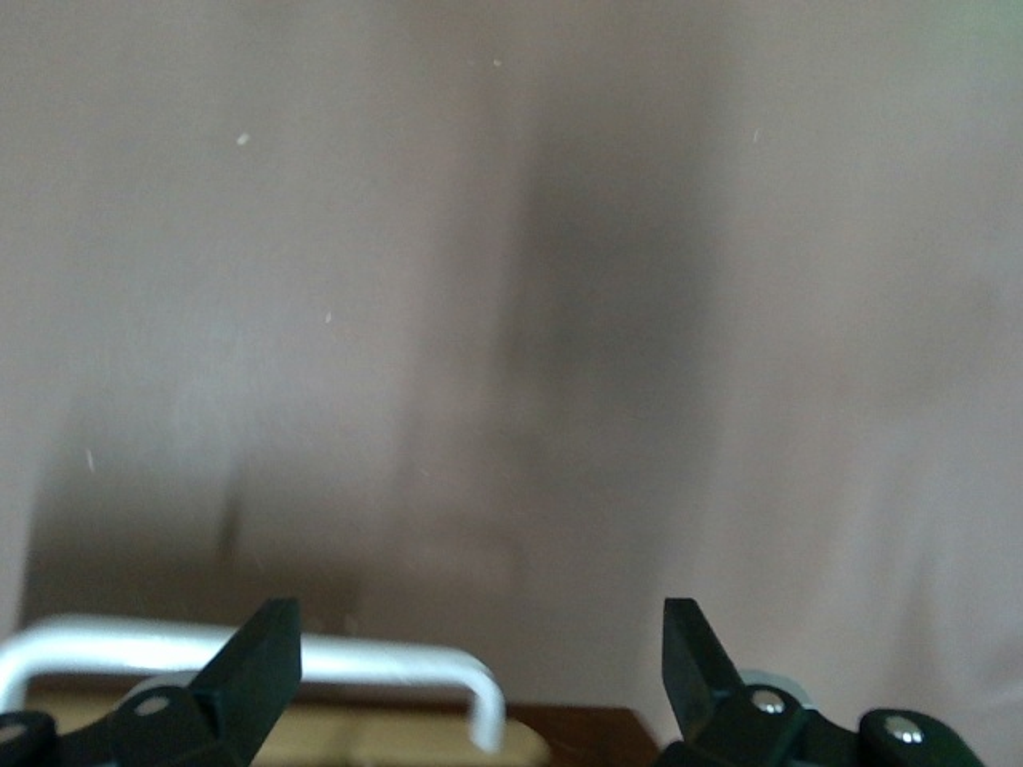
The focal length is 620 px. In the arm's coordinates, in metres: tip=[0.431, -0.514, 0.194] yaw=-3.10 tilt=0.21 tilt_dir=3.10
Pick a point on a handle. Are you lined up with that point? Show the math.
Handle: at (69, 643)
Spot straight below the gripper: (426, 461)
Gap right in the picture ≈ -0.129 m
Gap up in the picture ≈ -0.024 m
Picture right, in the arm's axes = (cos(yaw), sin(yaw)) = (cos(-3.10), sin(-3.10)) = (-0.999, -0.042)
Picture up, in the arm's axes = (-sin(yaw), cos(yaw)) = (0.042, -0.999)
Move = gap right × picture right + gap up × picture up = -0.129 × (-0.999, -0.042) + (-0.024) × (0.042, -0.999) = (0.128, 0.029) m
Target = tip + move = (0.431, -0.514) + (0.128, 0.029) = (0.559, -0.485) m
Length of the move = √(0.128² + 0.029²) = 0.131 m
Lined up (within 0.02 m)? 0.131 ≥ 0.02, so no
